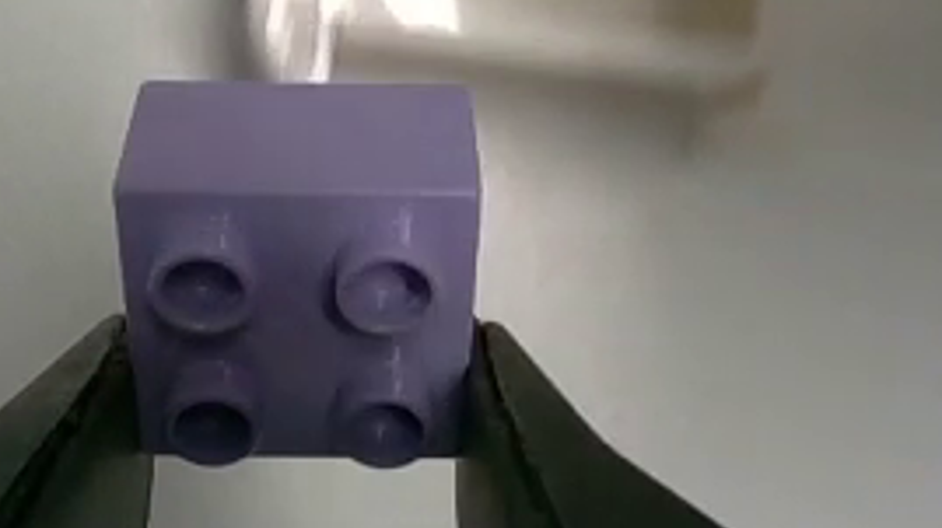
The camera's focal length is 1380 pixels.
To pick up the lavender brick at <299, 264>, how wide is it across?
3.1 cm
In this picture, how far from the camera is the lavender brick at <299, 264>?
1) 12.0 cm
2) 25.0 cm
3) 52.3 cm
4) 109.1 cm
1
